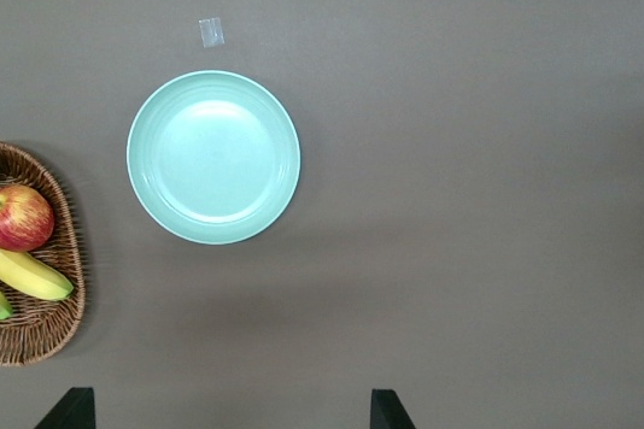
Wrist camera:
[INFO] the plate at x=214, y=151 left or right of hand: Left.
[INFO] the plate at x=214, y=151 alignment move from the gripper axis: Left 4.9 cm, up 11.1 cm.
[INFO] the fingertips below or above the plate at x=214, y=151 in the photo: Below.
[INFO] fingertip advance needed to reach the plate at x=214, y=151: 39.8 cm.
